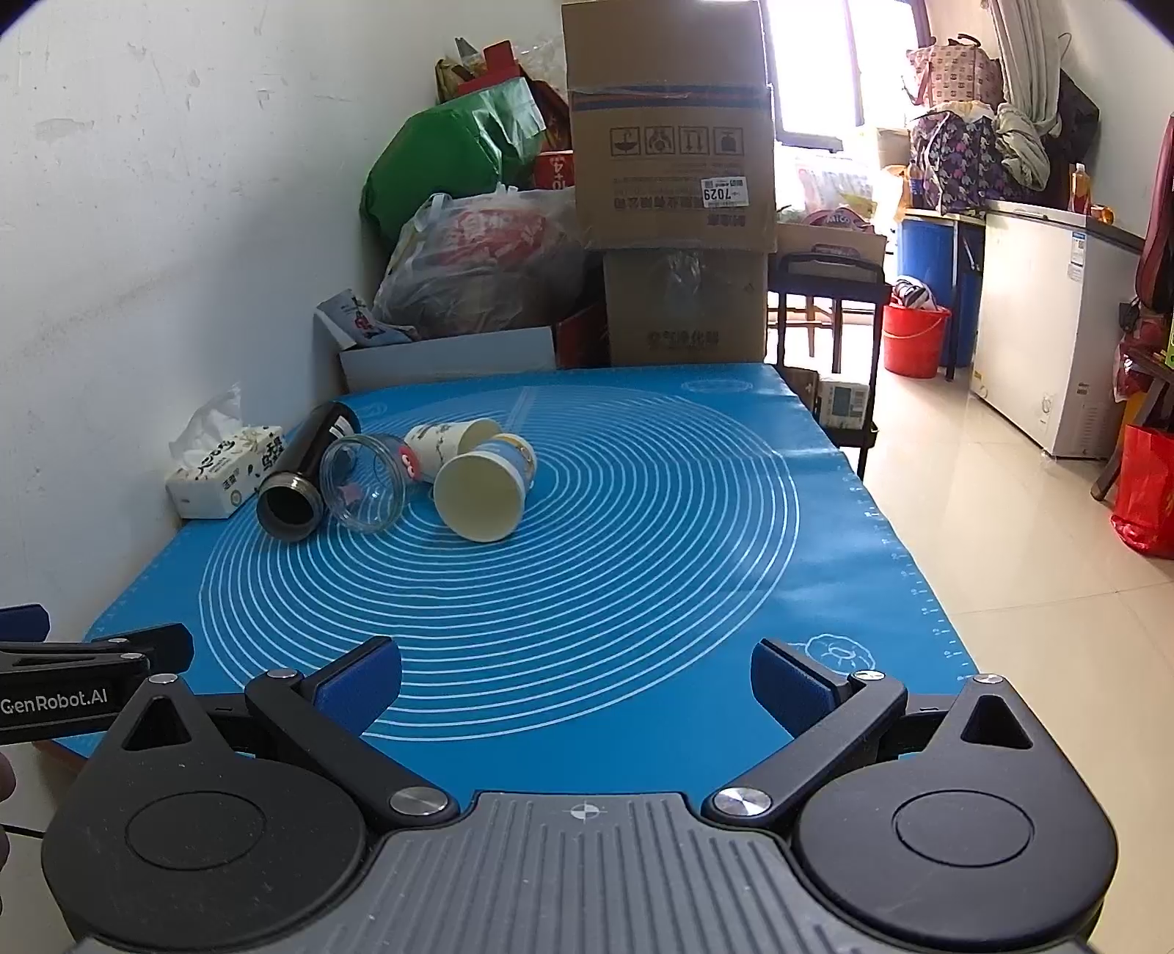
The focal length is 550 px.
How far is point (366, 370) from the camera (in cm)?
81.8
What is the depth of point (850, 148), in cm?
226.2
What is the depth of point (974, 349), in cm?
203.8
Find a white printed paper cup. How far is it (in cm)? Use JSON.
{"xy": [483, 488], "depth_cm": 39.9}
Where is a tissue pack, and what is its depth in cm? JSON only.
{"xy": [205, 492], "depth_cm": 47.3}
